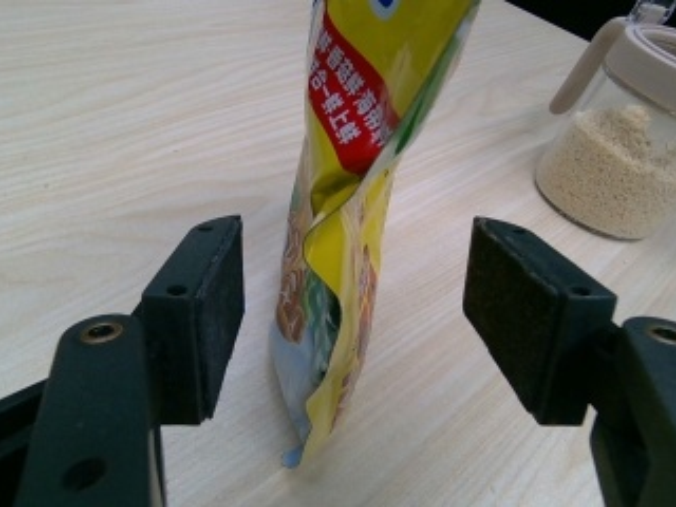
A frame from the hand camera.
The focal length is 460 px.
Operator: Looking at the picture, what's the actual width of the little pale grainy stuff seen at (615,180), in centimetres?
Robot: 7.0 centimeters
